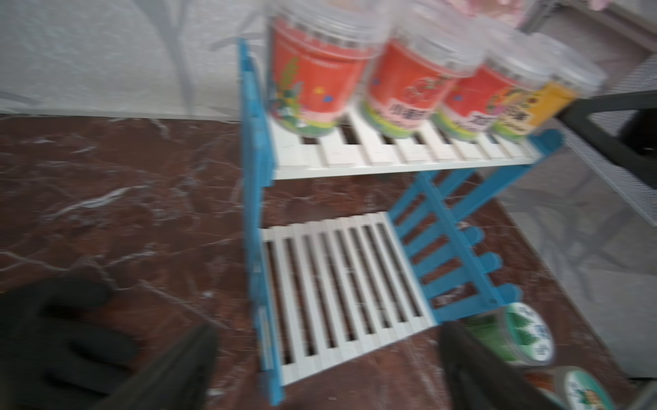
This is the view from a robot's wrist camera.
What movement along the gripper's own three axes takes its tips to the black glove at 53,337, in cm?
Measured from the fingertips in the gripper frame, the black glove at 53,337 lies 29.6 centimeters left, 14.4 centimeters down and 9.9 centimeters forward.
